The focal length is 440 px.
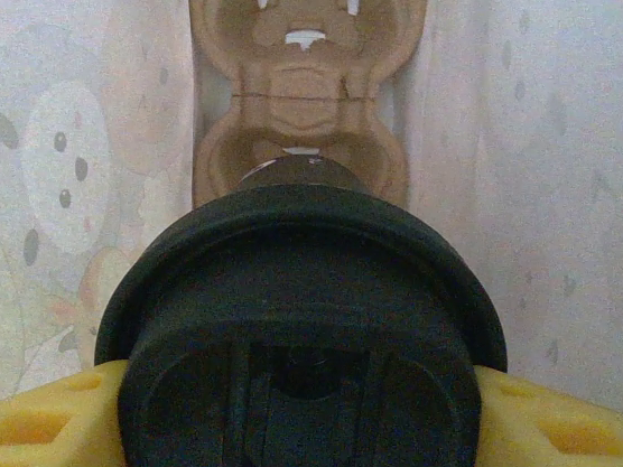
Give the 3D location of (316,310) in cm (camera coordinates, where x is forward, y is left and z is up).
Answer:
(6.6, -0.1, -1.2)

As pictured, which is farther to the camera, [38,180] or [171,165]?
[171,165]

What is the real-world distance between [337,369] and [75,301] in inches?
3.70

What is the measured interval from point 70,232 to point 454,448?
0.116 m

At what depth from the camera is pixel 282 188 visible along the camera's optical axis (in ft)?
0.275

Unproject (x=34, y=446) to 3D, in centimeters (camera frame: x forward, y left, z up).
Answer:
(6.1, 3.9, -3.0)

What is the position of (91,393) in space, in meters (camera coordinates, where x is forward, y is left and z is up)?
(0.076, 0.039, -0.028)

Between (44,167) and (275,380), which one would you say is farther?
(44,167)

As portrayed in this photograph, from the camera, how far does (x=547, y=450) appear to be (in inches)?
2.51

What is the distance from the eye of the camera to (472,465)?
8.2cm

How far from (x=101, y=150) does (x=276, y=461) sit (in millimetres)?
110

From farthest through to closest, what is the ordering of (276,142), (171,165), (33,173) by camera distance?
1. (276,142)
2. (171,165)
3. (33,173)

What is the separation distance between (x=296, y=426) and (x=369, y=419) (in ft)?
0.043

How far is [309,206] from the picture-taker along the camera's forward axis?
3.05 inches

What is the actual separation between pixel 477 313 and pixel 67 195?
4.50 inches

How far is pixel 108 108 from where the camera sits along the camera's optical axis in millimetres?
139

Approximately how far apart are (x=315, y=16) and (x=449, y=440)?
223 mm

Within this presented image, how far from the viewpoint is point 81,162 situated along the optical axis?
0.426ft

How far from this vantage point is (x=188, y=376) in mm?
73

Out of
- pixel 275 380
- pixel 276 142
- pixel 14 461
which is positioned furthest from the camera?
pixel 276 142

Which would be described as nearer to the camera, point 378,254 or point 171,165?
point 378,254

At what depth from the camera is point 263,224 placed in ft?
0.257

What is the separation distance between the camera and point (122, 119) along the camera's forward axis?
0.149 meters
